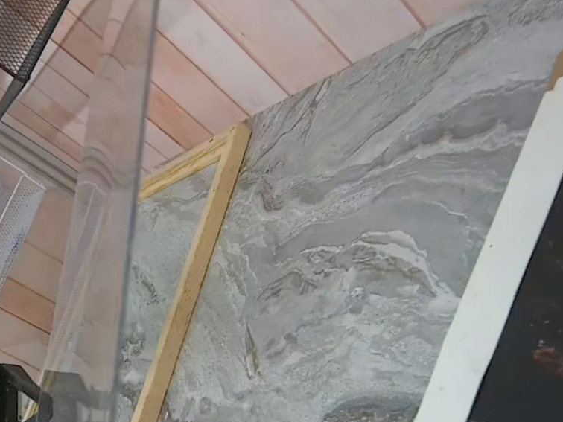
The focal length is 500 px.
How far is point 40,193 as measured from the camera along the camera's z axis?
761mm

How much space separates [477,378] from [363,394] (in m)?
0.067

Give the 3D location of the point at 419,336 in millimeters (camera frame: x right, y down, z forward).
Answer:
(78, 73, 348)

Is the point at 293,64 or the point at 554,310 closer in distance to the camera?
the point at 554,310

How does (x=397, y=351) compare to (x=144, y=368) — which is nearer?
(x=397, y=351)

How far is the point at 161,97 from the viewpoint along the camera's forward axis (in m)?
0.676

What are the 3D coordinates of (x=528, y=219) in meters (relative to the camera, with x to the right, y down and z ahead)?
(0.125, 0.008, 0.344)

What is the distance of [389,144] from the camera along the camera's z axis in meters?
0.462

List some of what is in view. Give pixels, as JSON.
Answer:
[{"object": "pane", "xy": [108, 243]}]

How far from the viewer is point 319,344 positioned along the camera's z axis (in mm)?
394

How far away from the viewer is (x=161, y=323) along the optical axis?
56.5 cm

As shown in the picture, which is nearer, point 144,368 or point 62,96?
point 144,368

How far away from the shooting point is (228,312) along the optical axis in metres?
0.488

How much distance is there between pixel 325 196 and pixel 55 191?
0.619 meters

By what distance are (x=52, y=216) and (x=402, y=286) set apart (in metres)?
0.716

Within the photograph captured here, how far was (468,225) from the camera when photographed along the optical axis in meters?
0.374

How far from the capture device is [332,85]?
1.862ft
